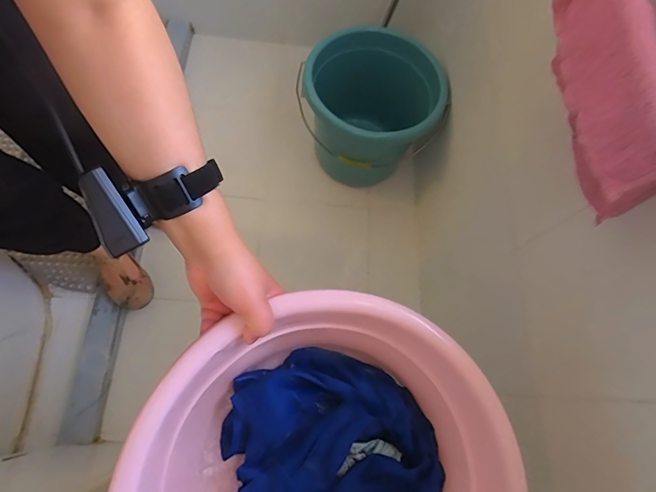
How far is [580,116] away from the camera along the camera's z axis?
0.391 meters

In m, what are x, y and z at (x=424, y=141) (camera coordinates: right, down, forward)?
(0.268, -0.291, 1.096)

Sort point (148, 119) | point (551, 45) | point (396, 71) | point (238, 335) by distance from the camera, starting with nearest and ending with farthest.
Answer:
point (148, 119) → point (238, 335) → point (551, 45) → point (396, 71)

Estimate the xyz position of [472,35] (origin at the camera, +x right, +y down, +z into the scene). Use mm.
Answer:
(304, -443, 821)

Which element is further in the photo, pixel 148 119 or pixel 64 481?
pixel 64 481

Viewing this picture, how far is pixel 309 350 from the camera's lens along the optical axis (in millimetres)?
457

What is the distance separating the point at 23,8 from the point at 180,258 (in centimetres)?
81.9

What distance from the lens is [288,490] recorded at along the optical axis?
39.5 centimetres

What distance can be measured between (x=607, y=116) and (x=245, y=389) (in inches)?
16.81

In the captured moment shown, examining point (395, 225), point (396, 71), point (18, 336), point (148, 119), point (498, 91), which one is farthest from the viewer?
point (395, 225)

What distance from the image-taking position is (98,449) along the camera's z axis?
889mm

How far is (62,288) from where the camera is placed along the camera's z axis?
1.015 metres

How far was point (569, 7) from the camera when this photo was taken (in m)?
0.412

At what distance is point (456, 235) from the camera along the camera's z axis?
1.035 m

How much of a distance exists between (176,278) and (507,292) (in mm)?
810

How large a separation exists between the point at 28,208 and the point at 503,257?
96.3 centimetres

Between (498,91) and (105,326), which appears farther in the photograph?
(105,326)

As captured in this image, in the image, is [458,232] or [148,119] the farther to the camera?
[458,232]

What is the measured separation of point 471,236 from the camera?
1.001 m

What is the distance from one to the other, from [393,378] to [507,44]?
1.975 feet

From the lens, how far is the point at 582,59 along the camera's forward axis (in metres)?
0.382

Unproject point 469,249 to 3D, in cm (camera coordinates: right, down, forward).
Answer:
(35.4, 0.6, 101.2)

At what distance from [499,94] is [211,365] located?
72.0 cm
